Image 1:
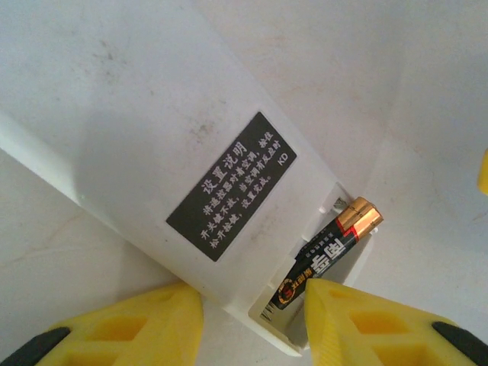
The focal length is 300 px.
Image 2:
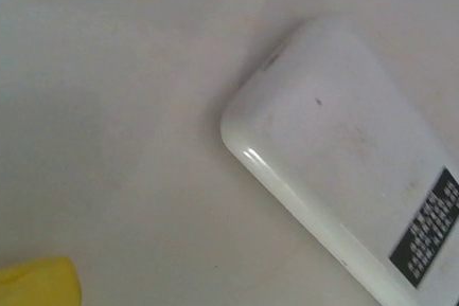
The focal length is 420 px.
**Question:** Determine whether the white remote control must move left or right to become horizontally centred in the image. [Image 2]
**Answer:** Left

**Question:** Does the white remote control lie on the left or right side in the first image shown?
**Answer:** Left

